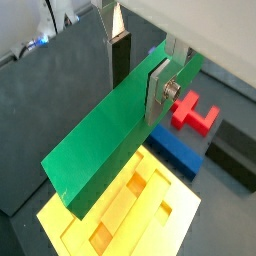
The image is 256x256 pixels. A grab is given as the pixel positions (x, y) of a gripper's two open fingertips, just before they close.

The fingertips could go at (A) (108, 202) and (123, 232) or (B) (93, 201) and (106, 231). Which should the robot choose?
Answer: A

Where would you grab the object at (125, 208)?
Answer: [[109, 198], [130, 223]]

